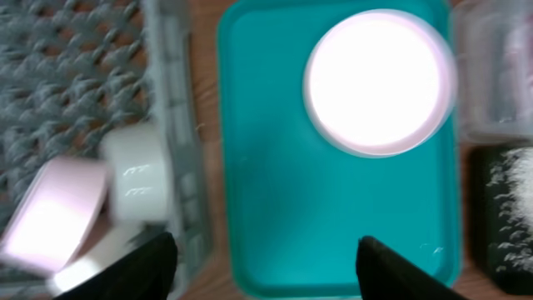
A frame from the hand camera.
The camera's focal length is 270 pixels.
<question>If this image were displayed normally, would the pink bowl at (52,221) show up on the left or right half?</question>
<answer>left</answer>
<question>Where would you grab the pink bowl at (52,221), its left or right side, to pull it out toward the nearest side edge of the image?</question>
<answer>left</answer>
